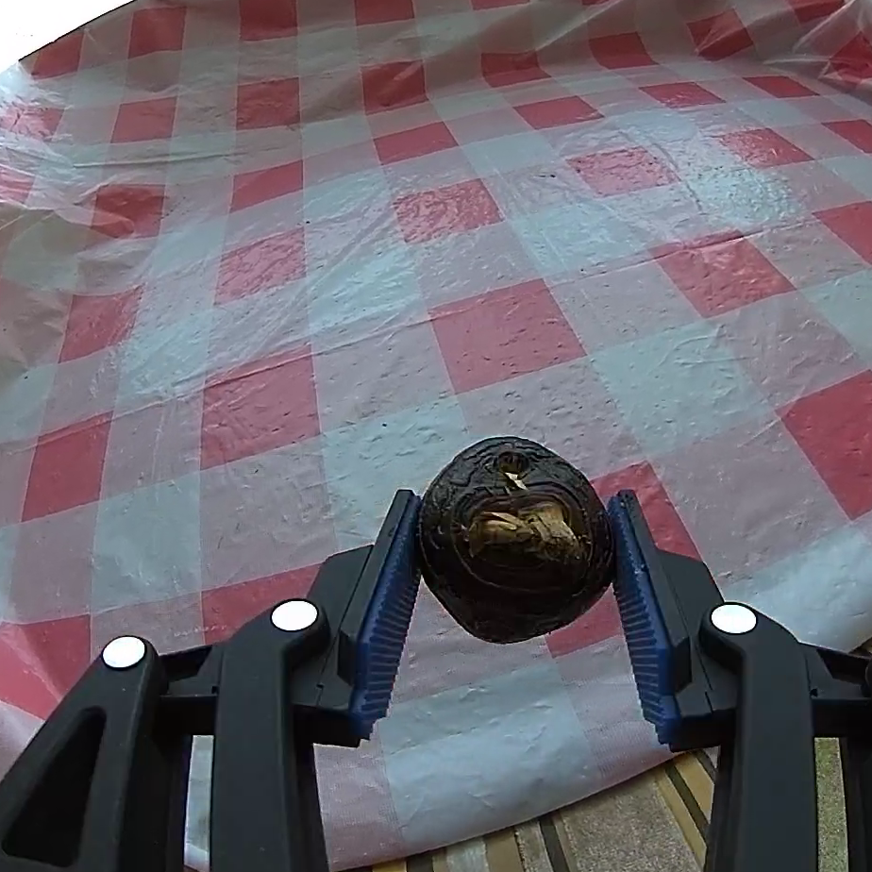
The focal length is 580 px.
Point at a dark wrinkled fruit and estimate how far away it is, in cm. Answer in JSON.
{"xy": [516, 545], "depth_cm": 10.1}
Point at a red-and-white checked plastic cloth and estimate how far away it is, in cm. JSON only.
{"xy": [674, 196], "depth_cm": 32.1}
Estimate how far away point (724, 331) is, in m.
0.244
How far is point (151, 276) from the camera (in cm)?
31.8
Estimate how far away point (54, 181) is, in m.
0.316
